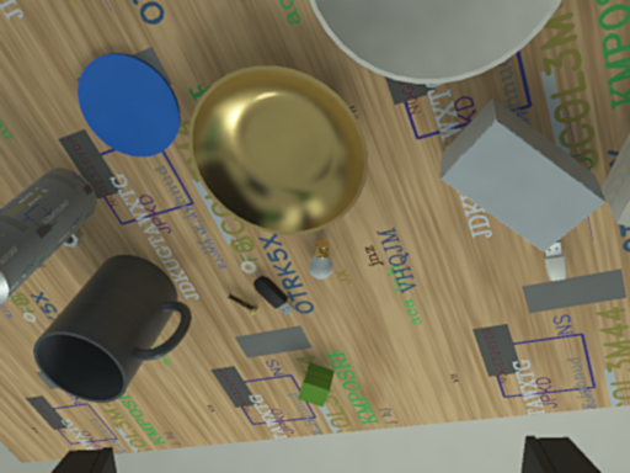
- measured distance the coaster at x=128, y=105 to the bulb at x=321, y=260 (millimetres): 201
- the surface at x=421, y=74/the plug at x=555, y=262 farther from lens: plug at x=555, y=262
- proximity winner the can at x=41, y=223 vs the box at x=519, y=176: box
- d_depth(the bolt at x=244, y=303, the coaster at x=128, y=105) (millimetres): 91
